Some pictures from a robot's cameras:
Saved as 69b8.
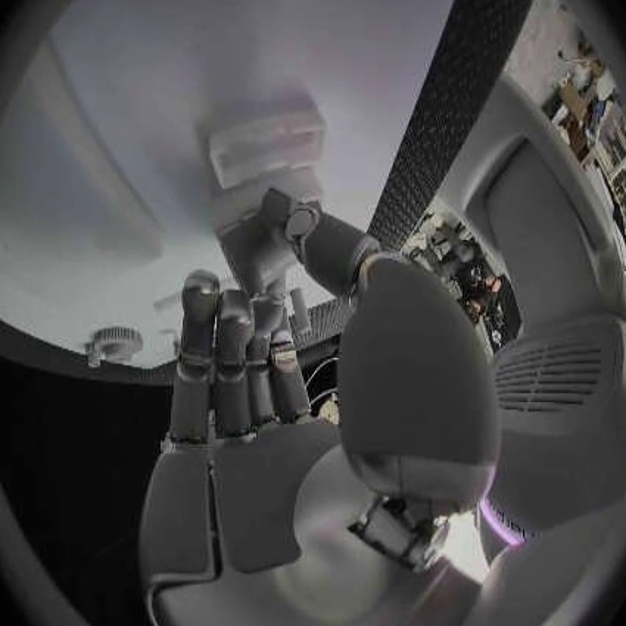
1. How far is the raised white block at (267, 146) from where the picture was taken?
0.084 m
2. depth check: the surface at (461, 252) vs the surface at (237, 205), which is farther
the surface at (461, 252)
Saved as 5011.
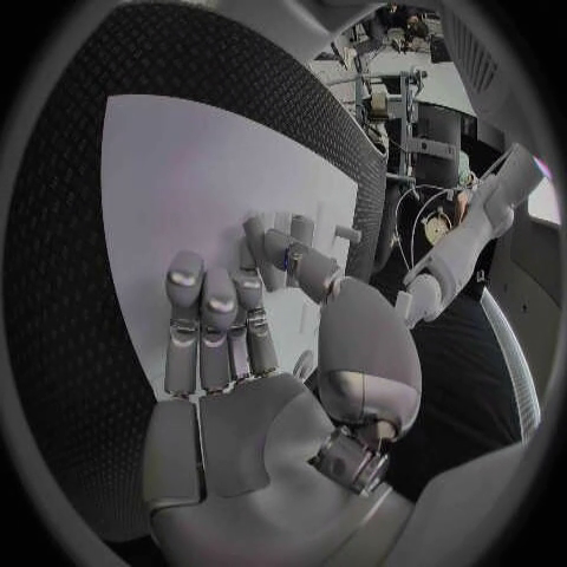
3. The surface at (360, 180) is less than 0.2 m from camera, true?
nope
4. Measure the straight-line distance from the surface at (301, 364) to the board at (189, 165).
0.309 m
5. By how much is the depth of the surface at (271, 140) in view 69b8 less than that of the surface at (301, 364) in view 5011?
0.218 m
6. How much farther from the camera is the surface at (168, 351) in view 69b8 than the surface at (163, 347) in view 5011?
0.161 m
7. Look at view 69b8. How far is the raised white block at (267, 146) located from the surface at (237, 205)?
0.038 m
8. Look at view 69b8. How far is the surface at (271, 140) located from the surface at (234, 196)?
0.037 m
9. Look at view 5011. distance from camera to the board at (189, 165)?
0.090 m
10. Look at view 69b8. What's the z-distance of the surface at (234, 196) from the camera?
0.105 m
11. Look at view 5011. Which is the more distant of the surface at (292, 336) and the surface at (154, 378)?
the surface at (292, 336)
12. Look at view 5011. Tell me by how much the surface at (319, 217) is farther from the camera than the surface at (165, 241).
0.123 m
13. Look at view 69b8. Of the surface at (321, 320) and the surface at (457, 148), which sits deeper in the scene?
the surface at (321, 320)
